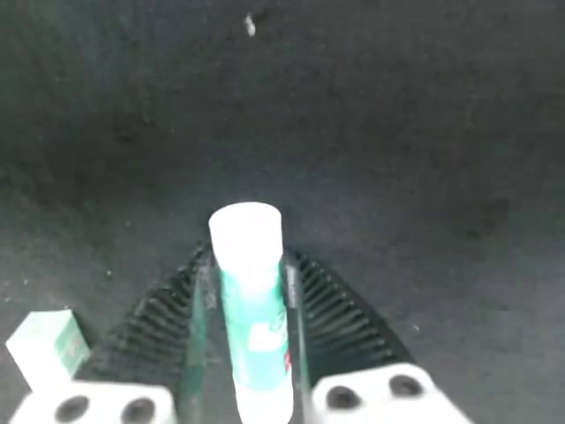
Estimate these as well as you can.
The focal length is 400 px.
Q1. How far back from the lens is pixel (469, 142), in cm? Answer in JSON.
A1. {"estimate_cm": 12}

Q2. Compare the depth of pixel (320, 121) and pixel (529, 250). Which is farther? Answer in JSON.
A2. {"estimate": "pixel (529, 250)"}

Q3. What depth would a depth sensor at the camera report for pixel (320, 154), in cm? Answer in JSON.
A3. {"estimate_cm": 12}

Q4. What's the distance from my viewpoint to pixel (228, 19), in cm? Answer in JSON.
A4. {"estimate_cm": 11}

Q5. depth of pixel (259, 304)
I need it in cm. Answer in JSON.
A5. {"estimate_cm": 12}

